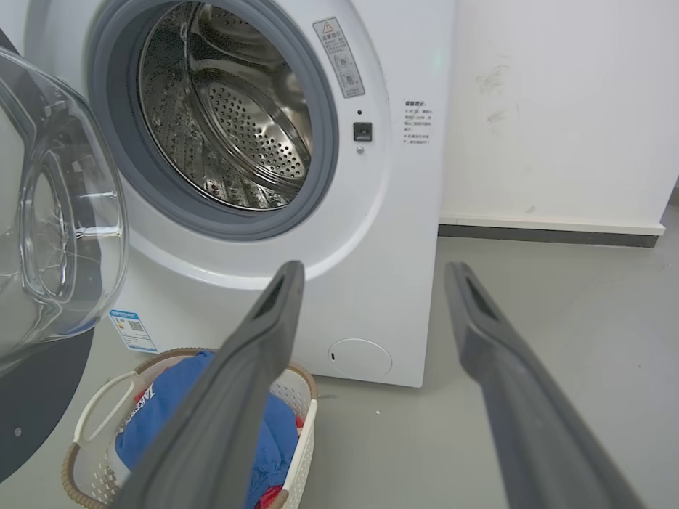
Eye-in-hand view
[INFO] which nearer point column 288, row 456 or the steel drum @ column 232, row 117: Point column 288, row 456.
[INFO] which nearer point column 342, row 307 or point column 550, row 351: Point column 342, row 307.
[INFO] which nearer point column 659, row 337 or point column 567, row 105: Point column 659, row 337.
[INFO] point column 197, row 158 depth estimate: 788 millimetres.
